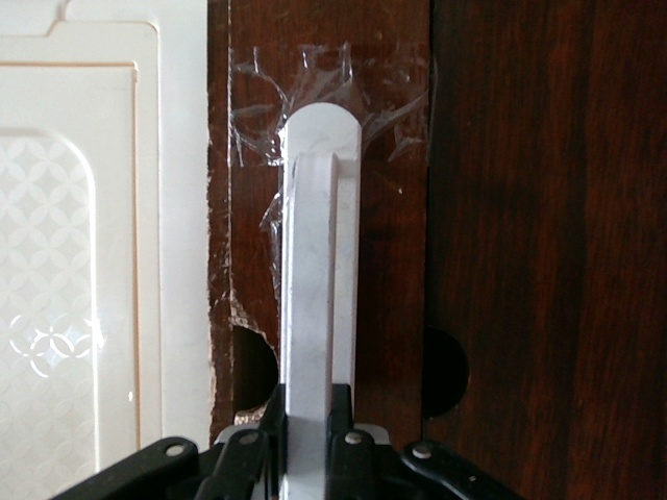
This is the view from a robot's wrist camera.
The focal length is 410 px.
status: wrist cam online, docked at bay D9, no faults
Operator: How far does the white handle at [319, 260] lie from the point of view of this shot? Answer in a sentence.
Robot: The distance between the lens and the white handle at [319, 260] is 5.0 inches.
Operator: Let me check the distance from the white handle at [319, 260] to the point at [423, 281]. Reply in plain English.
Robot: Straight-line distance, the white handle at [319, 260] to the point at [423, 281]: 2.3 inches.
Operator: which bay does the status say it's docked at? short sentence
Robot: It's docked at bay D9.
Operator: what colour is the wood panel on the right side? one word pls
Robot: Brown
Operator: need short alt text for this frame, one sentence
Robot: A gripper reaches over a dark wooden surface next to a pale patterned panel.
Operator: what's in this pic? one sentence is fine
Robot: A long white bar with a rounded end, held between black gripper parts, lies over dark wood with clear tape on it, and a cream panel with a circle pattern is on the left.
